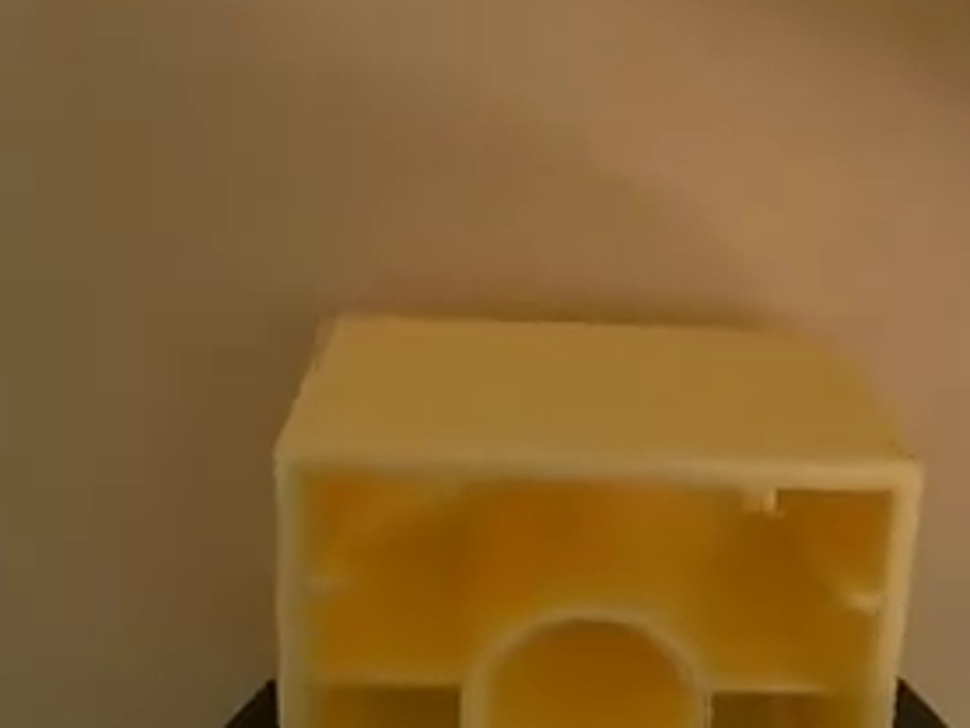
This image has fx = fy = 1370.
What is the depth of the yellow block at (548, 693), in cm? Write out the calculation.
Real size ≈ 3.3 cm
Edges: (281, 693), (894, 693)
Size in pixels = 894 - 281 = 613 px
Depth = focal length · real size / size in pixels = 1370 · 3.3 / 613 = 7.4 cm
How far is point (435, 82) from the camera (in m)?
0.09
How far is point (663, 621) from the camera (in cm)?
7.3
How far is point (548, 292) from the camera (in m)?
0.09
